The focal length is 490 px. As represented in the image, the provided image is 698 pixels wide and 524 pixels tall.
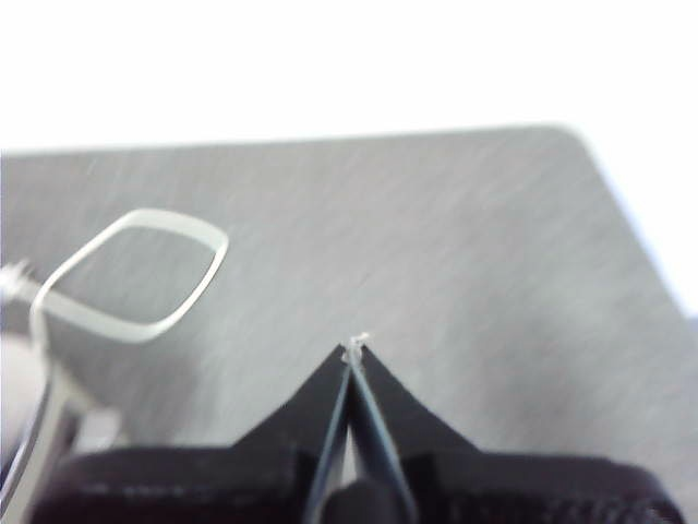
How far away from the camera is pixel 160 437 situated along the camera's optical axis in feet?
1.573

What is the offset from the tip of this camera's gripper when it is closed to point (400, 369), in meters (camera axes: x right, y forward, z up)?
(0.046, 0.395, -0.091)

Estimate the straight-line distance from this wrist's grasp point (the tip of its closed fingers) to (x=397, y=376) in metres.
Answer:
0.404

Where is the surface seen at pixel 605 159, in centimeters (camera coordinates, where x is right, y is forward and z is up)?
(37.6, 74.9, 15.2)

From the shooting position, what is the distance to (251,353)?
538mm

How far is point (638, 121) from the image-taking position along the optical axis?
790 mm

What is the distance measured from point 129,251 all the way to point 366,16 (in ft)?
1.404

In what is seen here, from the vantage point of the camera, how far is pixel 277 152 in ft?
2.448

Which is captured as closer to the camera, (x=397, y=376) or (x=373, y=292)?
(x=397, y=376)

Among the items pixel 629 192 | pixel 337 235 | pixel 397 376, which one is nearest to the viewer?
pixel 397 376

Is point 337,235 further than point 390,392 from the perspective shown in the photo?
Yes

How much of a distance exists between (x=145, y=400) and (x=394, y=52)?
0.534 m

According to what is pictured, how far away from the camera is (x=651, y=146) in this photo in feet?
2.574

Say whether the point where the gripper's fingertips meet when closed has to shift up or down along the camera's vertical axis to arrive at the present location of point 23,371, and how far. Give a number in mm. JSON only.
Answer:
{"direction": "down", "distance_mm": 47}

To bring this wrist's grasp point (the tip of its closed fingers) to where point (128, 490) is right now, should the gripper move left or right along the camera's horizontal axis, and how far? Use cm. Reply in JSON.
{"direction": "left", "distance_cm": 2.4}

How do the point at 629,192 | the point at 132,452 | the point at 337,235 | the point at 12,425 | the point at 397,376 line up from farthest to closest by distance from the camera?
the point at 629,192 > the point at 337,235 > the point at 397,376 > the point at 12,425 > the point at 132,452

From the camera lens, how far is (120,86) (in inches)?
27.08

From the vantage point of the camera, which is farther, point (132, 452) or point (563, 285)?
point (563, 285)

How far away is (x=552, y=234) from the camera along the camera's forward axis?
2.138 feet

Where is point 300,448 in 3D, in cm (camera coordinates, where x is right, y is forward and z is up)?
(-0.9, 7.7, -2.9)

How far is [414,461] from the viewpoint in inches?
2.65

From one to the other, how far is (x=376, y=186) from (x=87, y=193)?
0.402 meters

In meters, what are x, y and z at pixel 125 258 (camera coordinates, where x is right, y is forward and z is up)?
(-0.290, 0.618, 0.003)

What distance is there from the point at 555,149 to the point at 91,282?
0.676m

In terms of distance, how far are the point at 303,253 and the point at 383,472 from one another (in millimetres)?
549

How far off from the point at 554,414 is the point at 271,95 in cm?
55.5

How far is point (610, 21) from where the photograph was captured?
663 mm
